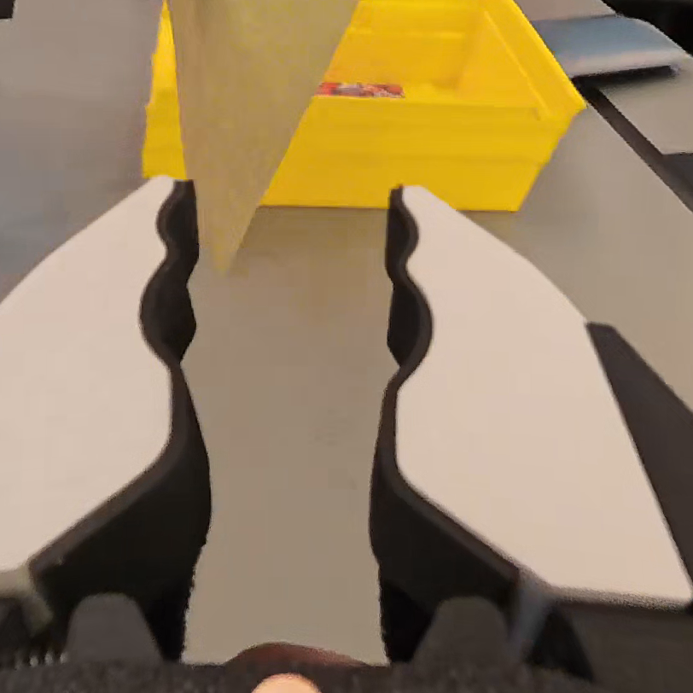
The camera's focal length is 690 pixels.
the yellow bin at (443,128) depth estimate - 0.45 meters.
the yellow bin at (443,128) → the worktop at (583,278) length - 0.15 meters.
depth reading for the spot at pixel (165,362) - 0.08 meters.
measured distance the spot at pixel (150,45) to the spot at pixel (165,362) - 0.64 meters.
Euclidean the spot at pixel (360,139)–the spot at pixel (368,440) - 0.20 meters.
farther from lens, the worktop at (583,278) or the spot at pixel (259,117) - The worktop at (583,278).
